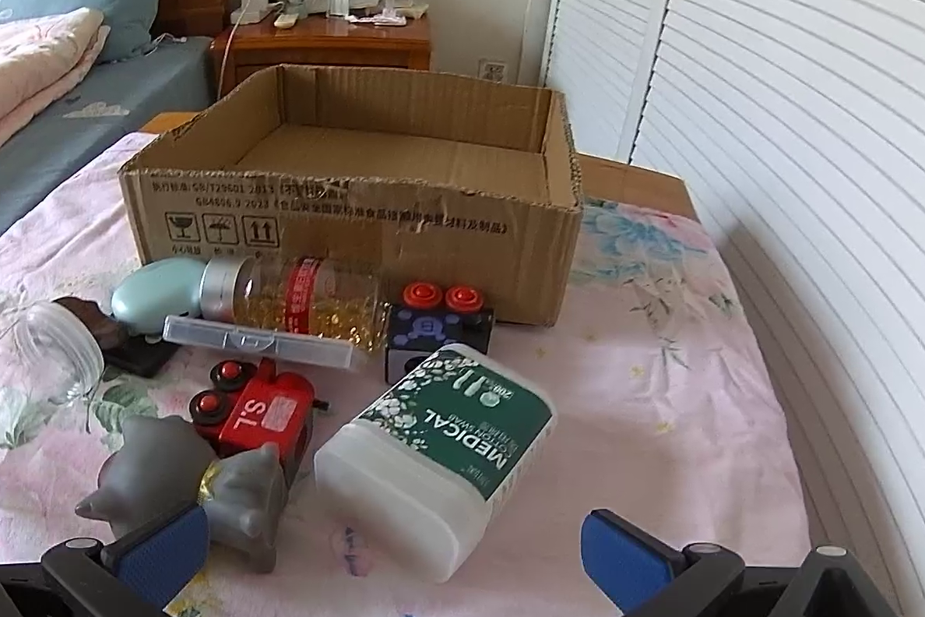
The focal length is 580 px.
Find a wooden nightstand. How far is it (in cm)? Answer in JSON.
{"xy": [323, 40], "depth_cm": 105.4}
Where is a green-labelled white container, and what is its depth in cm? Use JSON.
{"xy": [423, 469], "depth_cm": 19.8}
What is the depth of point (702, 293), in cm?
35.0
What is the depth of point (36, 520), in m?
0.217
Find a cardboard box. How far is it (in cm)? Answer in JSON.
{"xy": [466, 220], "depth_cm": 27.4}
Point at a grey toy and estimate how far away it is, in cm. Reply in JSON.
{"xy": [163, 462], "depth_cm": 19.5}
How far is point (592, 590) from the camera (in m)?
0.208
